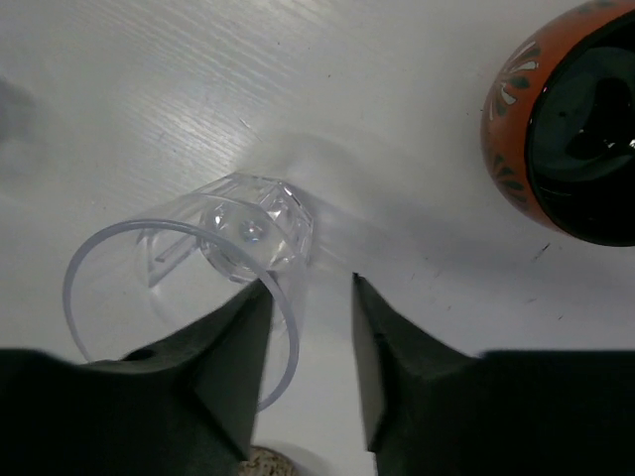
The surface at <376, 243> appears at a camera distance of 8.1 in.
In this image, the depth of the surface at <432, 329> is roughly 8.8 in.
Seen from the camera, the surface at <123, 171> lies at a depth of 8.2 in.
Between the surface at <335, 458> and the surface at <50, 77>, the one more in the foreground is the surface at <50, 77>.
